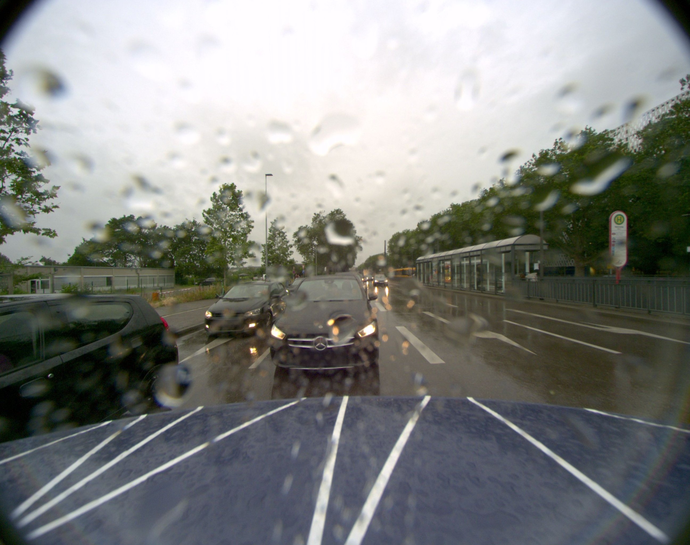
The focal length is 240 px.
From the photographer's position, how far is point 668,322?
20.7ft

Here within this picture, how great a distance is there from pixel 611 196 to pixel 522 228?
1322 cm

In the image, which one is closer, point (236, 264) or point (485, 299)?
point (485, 299)

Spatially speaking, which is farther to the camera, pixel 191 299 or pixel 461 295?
pixel 461 295

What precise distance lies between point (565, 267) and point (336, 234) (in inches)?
2126

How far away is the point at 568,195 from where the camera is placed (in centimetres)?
3122

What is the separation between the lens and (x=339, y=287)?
5327 mm

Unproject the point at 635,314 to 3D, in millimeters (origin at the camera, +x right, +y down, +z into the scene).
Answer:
(8321, 1122, 6966)

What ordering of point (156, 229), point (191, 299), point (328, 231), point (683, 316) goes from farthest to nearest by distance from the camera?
point (156, 229)
point (328, 231)
point (191, 299)
point (683, 316)

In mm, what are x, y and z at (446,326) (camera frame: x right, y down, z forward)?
(3000, 1547, 7240)

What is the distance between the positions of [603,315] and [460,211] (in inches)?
2365

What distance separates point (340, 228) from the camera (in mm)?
55677

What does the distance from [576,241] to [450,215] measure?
2714cm

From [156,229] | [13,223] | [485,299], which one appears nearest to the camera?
[13,223]

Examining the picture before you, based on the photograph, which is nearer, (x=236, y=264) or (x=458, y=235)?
(x=236, y=264)

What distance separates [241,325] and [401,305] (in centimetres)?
814

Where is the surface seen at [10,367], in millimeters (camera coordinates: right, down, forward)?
(-2459, 677, 1776)

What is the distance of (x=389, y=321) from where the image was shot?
331 inches

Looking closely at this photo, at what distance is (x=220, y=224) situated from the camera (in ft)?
58.0

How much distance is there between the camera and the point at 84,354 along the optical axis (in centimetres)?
254

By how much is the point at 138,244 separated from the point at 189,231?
1160 cm

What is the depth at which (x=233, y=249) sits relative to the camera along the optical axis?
18.1 meters

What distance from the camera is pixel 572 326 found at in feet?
29.1
